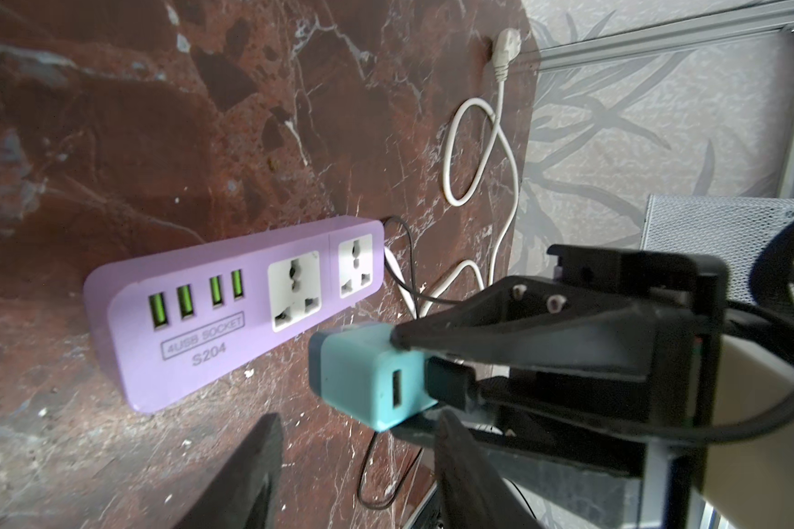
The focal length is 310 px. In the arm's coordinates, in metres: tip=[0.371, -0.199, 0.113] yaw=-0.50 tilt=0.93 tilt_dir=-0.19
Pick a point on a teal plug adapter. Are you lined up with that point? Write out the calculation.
Teal plug adapter: at (366, 376)
Spot straight below the gripper: (232, 350)
Gap right in the image: about 0.015 m
Gap up in the image: about 0.006 m (measured parallel to the ground, though from here the point appears below the landing spot)
Image right, in the arm's axes = (cos(yaw), sin(yaw)) = (cos(-0.50), sin(-0.50)) = (0.878, -0.479)
Image up, in the arm's axes = (-sin(yaw), cos(yaw)) = (0.479, 0.878)
Move = gap right * image right + gap up * image up = 0.015 * (0.878, -0.479) + 0.006 * (0.479, 0.878) = (0.016, -0.002) m
Goal = tip + move = (0.371, -0.199) + (0.016, -0.002) = (0.387, -0.201) m
Length of the move = sqrt(0.016^2 + (-0.002)^2) = 0.016 m
Lined up (within 0.02 m)? 0.016 < 0.02, so yes
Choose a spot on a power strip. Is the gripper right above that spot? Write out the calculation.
Power strip: at (191, 309)
Spot straight below the gripper: (232, 350)
Gap right in the image: about -0.013 m
Gap up in the image: about 0.022 m
Image right, in the arm's axes = (cos(yaw), sin(yaw)) = (cos(-0.50), sin(-0.50)) = (0.878, -0.479)
Image up, in the arm's axes = (-sin(yaw), cos(yaw)) = (0.479, 0.878)
Move = gap right * image right + gap up * image up = -0.013 * (0.878, -0.479) + 0.022 * (0.479, 0.878) = (-0.001, 0.026) m
Goal = tip + move = (0.371, -0.199) + (-0.001, 0.026) = (0.370, -0.173) m
Length of the move = sqrt((-0.001)^2 + 0.026^2) = 0.026 m
Lined up (within 0.02 m)? 0.026 >= 0.02, so no
